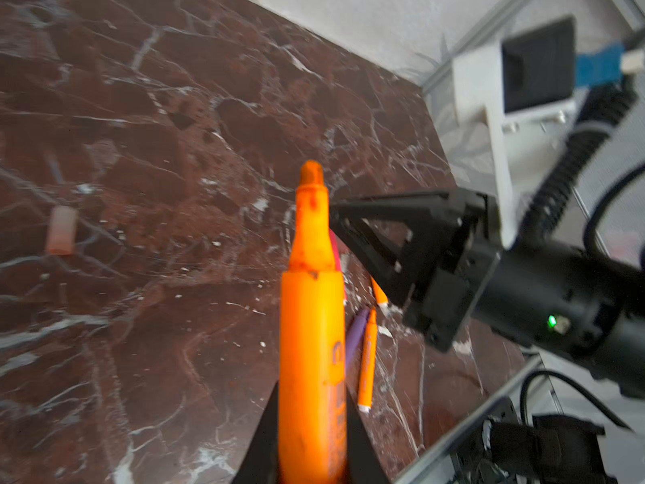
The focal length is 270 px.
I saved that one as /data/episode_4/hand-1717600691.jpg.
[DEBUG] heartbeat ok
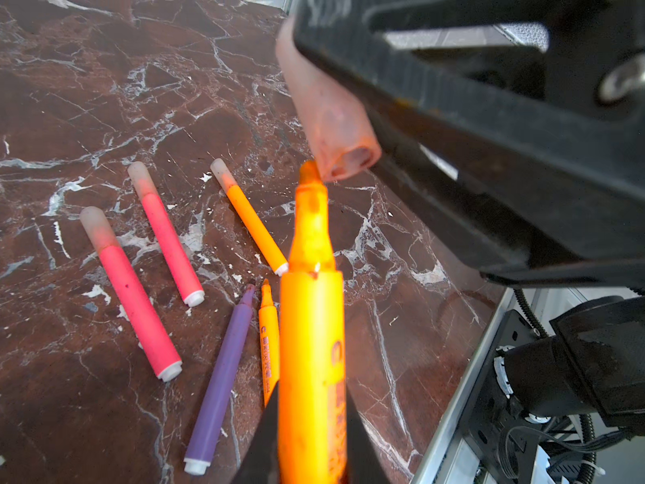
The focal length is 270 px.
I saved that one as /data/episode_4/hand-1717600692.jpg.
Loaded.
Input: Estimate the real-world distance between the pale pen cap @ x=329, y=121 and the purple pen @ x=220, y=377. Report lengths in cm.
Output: 17.8
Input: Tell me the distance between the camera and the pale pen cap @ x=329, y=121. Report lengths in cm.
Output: 6.1
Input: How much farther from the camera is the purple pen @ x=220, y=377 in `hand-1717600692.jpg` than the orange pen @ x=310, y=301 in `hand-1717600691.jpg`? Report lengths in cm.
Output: 12.3
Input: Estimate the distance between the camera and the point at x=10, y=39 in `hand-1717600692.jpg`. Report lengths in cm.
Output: 26.0
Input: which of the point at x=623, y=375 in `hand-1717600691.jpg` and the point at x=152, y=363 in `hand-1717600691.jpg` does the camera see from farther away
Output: point at x=152, y=363 in `hand-1717600691.jpg`
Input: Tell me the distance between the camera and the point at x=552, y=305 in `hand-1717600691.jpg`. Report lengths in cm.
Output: 13.8
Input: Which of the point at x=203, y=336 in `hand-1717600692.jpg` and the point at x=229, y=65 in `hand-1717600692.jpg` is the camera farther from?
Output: point at x=229, y=65 in `hand-1717600692.jpg`
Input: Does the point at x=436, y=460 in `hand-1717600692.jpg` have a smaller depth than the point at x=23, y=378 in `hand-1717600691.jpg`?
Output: No.
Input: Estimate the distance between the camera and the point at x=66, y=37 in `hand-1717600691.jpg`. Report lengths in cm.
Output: 27.3
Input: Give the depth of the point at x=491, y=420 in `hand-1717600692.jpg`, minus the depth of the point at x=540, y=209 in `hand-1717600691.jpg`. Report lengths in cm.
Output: 13.6
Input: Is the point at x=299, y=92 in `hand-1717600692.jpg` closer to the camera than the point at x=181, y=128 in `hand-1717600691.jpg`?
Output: Yes.
